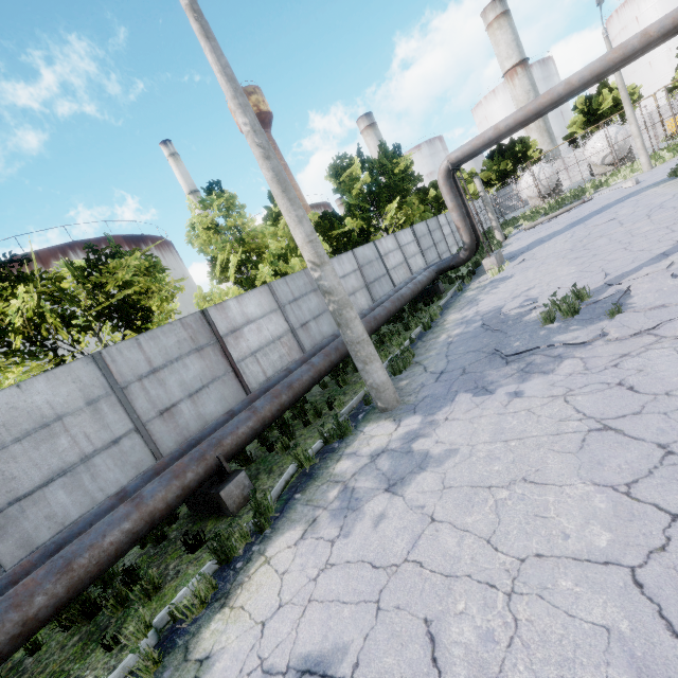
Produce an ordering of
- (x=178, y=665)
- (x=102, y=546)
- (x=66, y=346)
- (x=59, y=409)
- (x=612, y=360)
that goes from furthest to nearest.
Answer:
(x=66, y=346) → (x=59, y=409) → (x=612, y=360) → (x=102, y=546) → (x=178, y=665)

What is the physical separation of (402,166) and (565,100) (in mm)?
10692

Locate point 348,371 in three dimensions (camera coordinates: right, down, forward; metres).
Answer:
(0.29, 1.05, 10.99)

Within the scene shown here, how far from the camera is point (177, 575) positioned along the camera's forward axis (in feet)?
16.3

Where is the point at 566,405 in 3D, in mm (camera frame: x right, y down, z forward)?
(2954, 861, 4406)

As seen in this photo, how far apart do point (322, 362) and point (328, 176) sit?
20.6 metres

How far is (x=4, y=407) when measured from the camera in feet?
20.1

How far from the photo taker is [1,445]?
5973 mm

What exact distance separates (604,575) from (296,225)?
5.96 m

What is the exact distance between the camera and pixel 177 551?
5.59m

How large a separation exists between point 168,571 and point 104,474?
3003 mm

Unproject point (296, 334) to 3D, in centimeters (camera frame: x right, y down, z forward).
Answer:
(-154, -17, 1220)

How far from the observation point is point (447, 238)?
2852 cm

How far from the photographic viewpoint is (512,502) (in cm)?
342

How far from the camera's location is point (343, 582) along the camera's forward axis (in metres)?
3.48

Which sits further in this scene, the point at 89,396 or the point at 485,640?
the point at 89,396

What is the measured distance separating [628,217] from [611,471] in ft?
44.3

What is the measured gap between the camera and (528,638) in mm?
2338

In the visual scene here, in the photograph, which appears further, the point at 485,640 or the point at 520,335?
the point at 520,335

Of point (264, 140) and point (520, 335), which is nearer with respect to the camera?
point (264, 140)

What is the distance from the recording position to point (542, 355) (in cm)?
592

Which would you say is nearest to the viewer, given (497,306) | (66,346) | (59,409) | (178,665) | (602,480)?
(602,480)

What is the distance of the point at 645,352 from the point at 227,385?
8959mm
